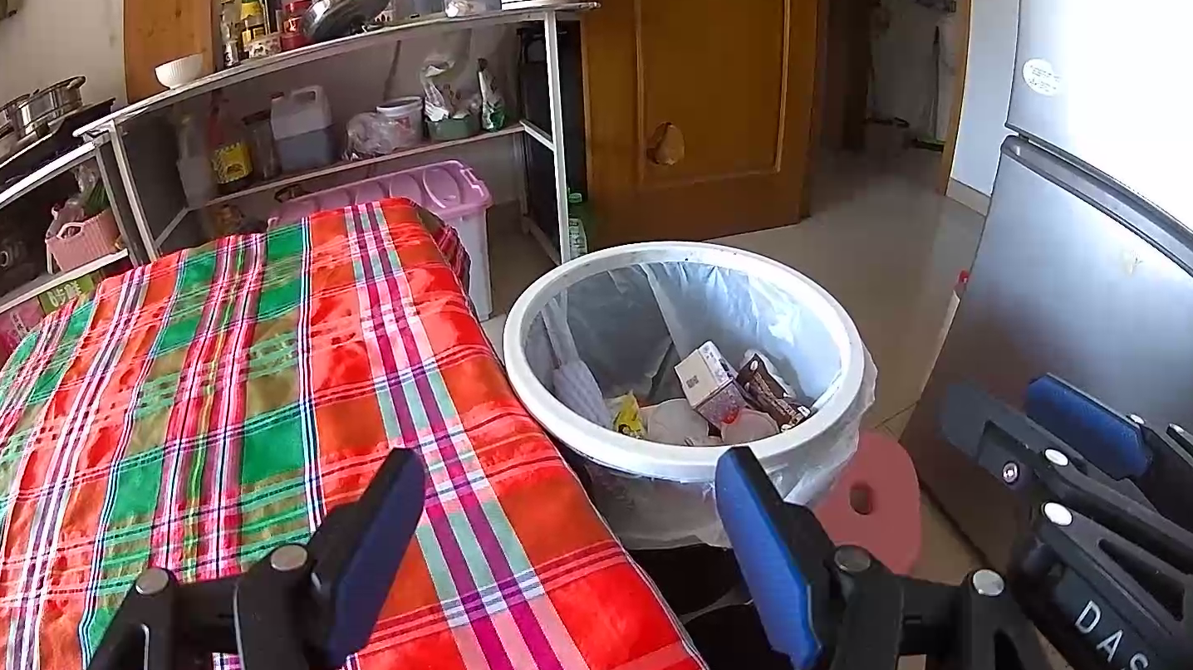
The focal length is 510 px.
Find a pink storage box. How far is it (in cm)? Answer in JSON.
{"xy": [448, 189], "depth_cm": 113.4}
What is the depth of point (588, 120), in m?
1.251
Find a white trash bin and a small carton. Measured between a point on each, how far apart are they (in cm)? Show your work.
White trash bin: at (632, 309), depth ≈ 44.3 cm
Small carton: at (710, 388), depth ≈ 35.5 cm
Difference across the image ≈ 7.4 cm
Depth difference = 44.3 - 35.5 = 8.8 cm
Total distance = √(difference across the image² + depth difference²) = √(7.4² + 8.8²) = 11.5 cm
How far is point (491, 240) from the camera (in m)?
1.578
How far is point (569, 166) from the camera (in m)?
1.365
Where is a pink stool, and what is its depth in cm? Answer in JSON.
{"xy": [872, 508], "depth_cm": 56.7}
